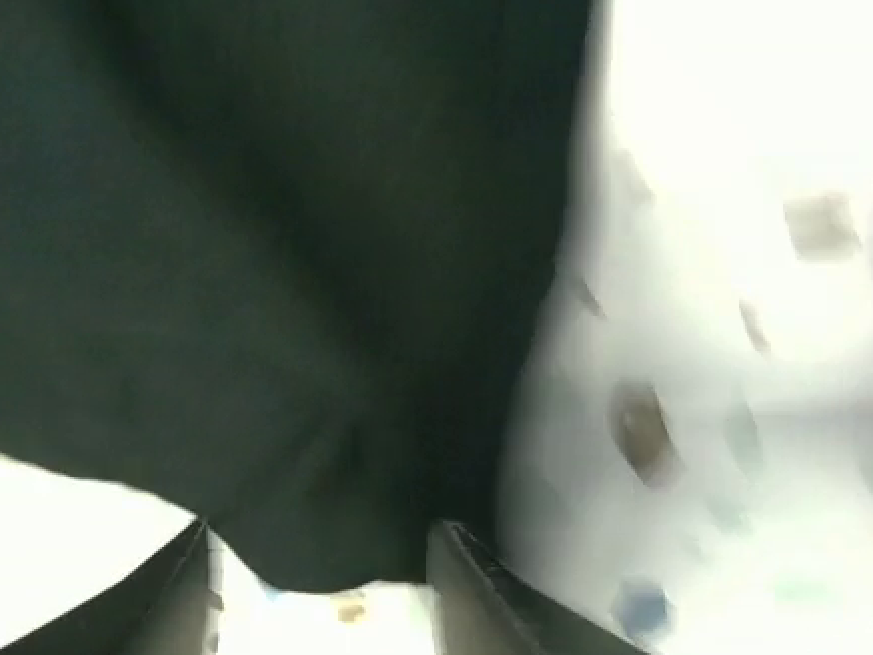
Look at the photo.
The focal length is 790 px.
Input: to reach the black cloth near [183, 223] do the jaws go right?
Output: No
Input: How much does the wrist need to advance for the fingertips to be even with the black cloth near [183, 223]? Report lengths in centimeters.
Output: 8.3
